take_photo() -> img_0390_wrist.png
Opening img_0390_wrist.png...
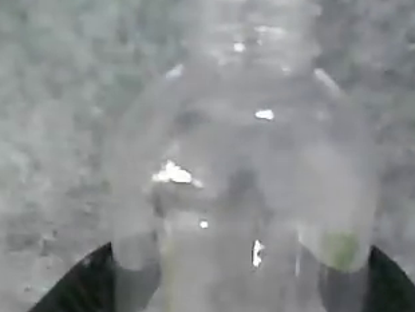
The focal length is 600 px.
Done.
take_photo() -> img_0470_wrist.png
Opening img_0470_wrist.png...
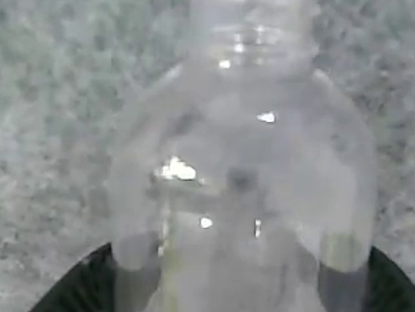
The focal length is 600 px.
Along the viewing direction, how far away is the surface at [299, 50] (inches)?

4.2 inches

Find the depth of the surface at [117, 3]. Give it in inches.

4.5 inches

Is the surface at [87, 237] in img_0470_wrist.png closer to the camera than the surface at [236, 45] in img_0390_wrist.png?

no

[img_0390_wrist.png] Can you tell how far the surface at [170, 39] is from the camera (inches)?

4.4 inches

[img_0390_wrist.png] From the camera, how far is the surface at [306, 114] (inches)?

4.3 inches

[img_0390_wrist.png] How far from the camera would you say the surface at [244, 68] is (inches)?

4.2 inches

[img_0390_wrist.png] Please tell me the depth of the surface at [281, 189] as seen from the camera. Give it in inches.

4.4 inches

